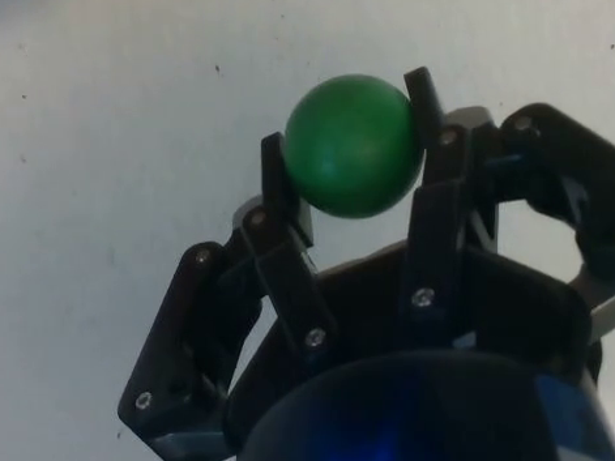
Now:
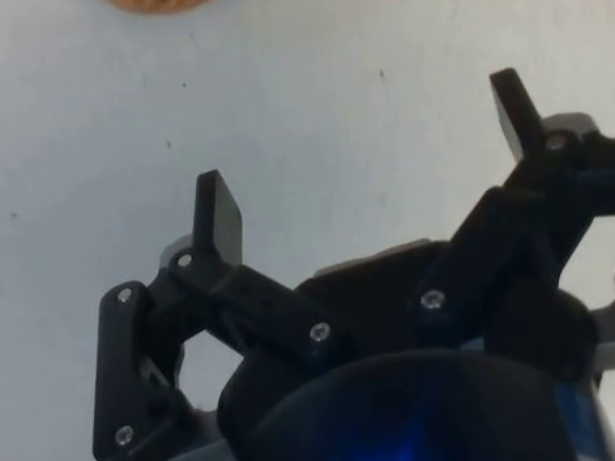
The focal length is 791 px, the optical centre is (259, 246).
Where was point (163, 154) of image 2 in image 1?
[20, 170]
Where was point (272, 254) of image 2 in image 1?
[153, 264]
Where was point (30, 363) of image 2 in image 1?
out of view
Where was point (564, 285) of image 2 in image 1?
hidden
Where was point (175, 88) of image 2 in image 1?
[16, 100]
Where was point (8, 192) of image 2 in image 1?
out of view
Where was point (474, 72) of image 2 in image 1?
[308, 57]
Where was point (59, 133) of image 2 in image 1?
out of view
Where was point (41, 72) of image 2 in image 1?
out of view
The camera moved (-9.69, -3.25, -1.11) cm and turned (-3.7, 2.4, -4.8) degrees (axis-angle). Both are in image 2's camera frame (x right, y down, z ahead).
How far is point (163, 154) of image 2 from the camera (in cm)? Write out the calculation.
In image 1: (20, 170)
Lens distortion: small
With the camera's turn undone = (20, 170) rotated by (3.7, -2.4, 4.8) degrees = (-9, 95)
Disparity in x = -9 - 163 = -172 px
Pixels from centre = -9 - 259 = -268 px
Depth = (focal length * move right - pixels from centre * move ahead) / disparity = (791 * (-9.69) - (-268) * (-1.11)) / (-172) = (-7664.79 - 297.48) / (-172) = -7962.27 / (-172) = 46.3 cm
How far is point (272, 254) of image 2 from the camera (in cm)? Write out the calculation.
In image 1: (153, 264)
Lens distortion: small
With the camera's turn undone = (153, 264) rotated by (3.7, -2.4, 4.8) degrees = (120, 202)
Disparity in x = 120 - 272 = -152 px
Pixels from centre = 120 - 259 = -139 px
Depth = (focal length * move right - pixels from centre * move ahead) / disparity = (791 * (-9.69) - (-139) * (-1.11)) / (-152) = (-7664.79 - 154.29) / (-152) = -7819.08 / (-152) = 51.4 cm
